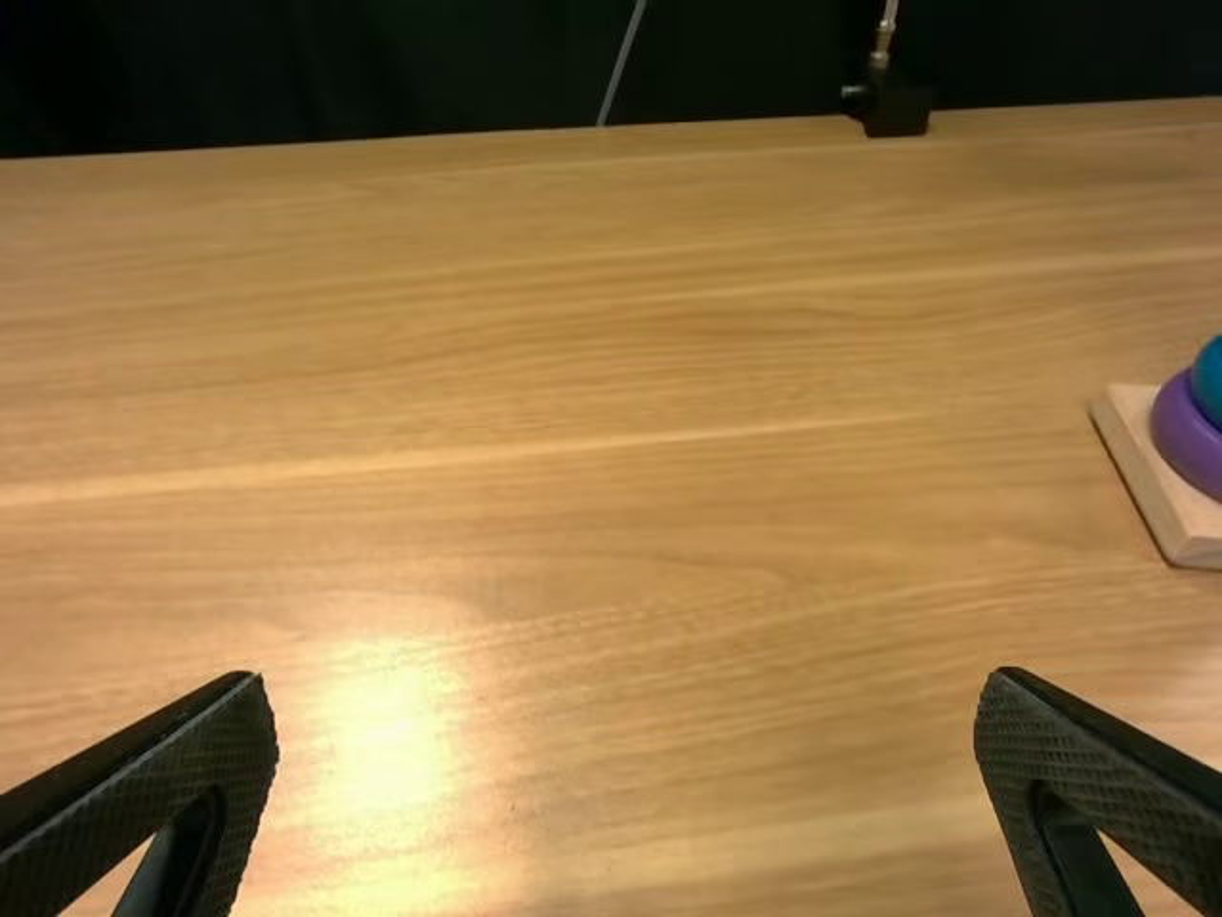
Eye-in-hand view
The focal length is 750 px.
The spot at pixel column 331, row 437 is 0.0 centimeters above the table.
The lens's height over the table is 21.2 centimeters.
